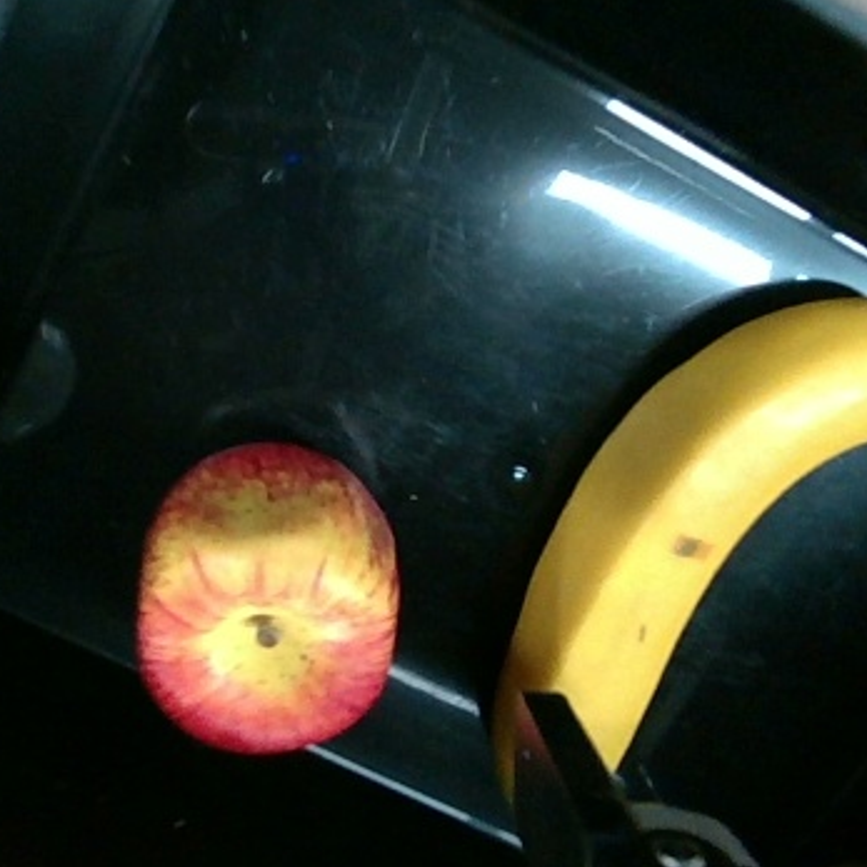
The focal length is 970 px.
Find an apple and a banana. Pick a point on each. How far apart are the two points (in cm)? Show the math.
Apple: pixel (268, 588), depth ≈ 22.4 cm
Banana: pixel (818, 381), depth ≈ 24.3 cm
Gap in the image plane ≈ 14.6 cm
Depth gap = 24.3 - 22.4 = 1.9 cm
Straight-line distance = √(gap in the image plane² + depth gap²) = √(14.6² + 1.9²) = 14.7 cm
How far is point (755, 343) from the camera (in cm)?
25.3
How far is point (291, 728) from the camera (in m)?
0.235
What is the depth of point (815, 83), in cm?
19.1
